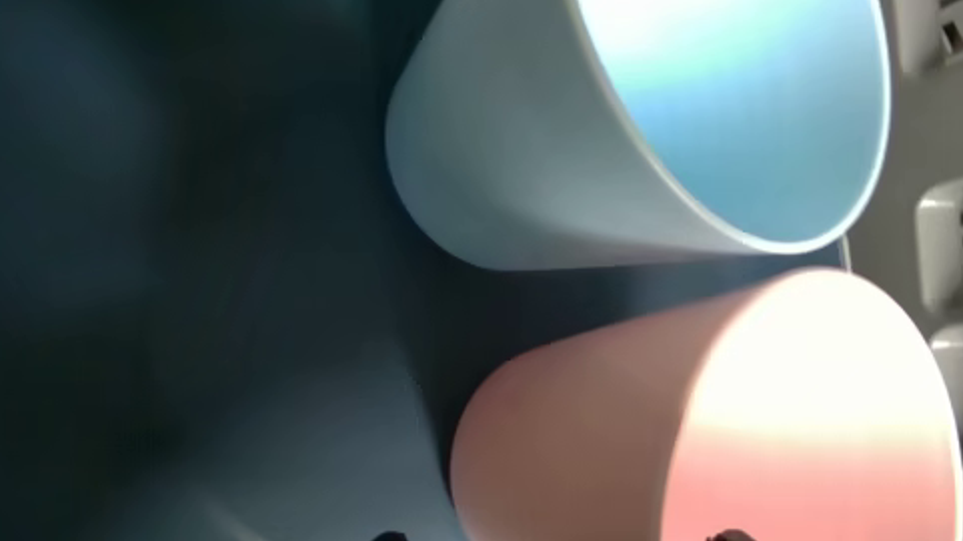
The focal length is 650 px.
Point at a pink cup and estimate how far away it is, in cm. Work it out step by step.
Pixel: (739, 413)
Edge pixels: (462, 517), (957, 461)
Size in pixels = √((957 − 462)² + (517 − 461)²) = 498 px
Physical size ≈ 9.8 cm
Depth = focal length × physical size ÷ size in pixels = 650 × 9.8 ÷ 498 = 12.8 cm
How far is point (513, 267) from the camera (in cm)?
16.0
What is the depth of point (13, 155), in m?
0.110
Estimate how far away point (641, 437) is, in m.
0.087
